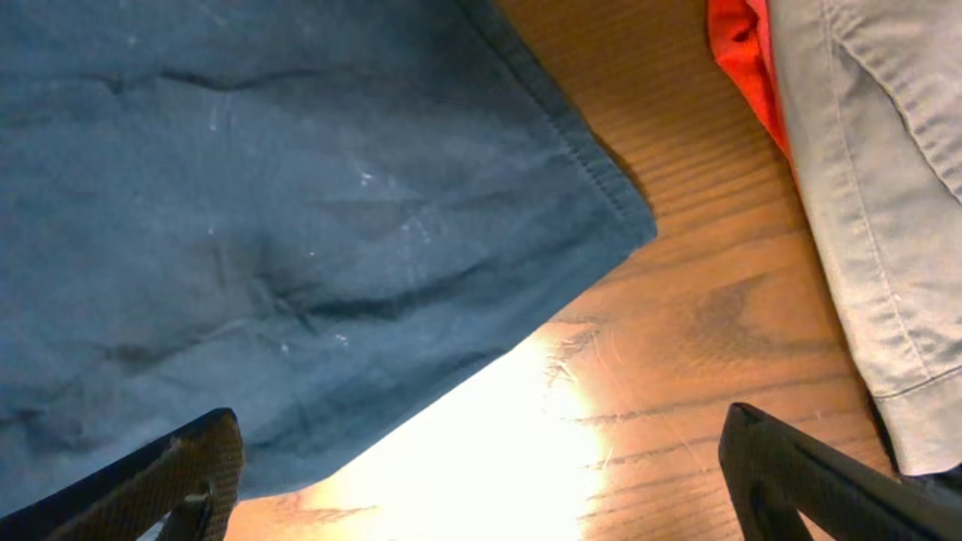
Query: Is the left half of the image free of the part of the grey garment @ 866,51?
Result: Yes
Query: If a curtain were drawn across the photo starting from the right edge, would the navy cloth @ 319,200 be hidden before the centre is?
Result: No
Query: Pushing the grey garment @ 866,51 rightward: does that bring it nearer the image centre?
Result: No
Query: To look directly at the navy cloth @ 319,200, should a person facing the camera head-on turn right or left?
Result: Right
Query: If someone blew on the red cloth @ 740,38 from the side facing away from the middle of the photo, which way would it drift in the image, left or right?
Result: Left
